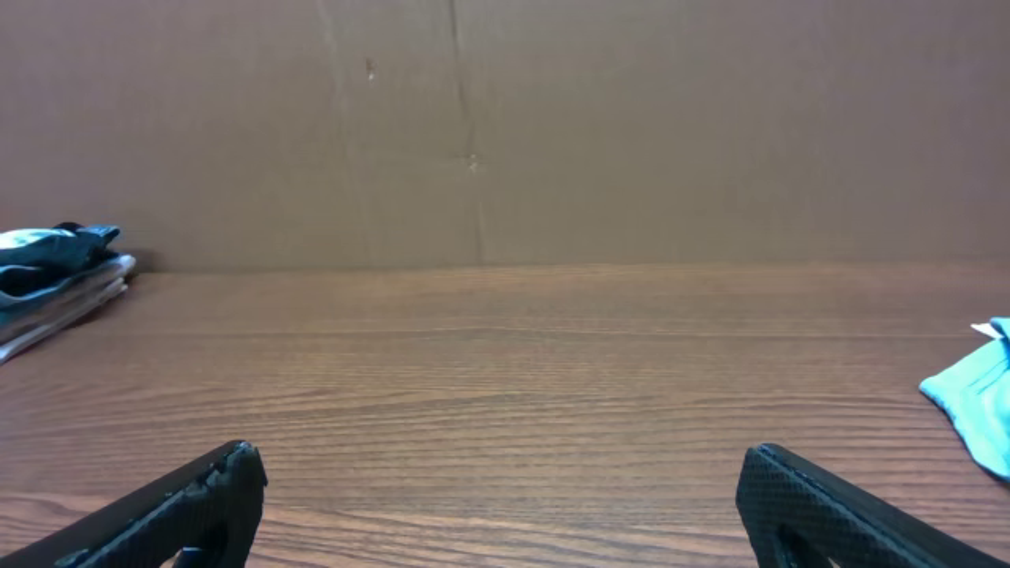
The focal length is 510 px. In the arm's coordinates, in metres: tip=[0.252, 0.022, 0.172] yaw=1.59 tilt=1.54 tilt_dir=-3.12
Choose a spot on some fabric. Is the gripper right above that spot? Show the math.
Fabric: pixel (969, 388)
Spot straight below the gripper: below the picture
Offset right in the picture ≈ 0.323 m
Offset up in the picture ≈ 0.226 m
Picture right, in the arm's axes = (cos(yaw), sin(yaw)) = (cos(1.59), sin(1.59)) = (-0.019, 1.000)
Picture up, in the arm's axes = (-sin(yaw), cos(yaw)) = (-1.000, -0.019)
Move = offset right × picture right + offset up × picture up = 0.323 × (-0.019, 1.000) + 0.226 × (-1.000, -0.019) = (-0.232, 0.319) m
Target = tip + move = (0.252, 0.022) + (-0.232, 0.319) = (0.020, 0.341) m
Distance to move = √((-0.232)² + 0.319²) = 0.394 m
Lined up (within 0.02 m)? 0.394 ≥ 0.02, so no
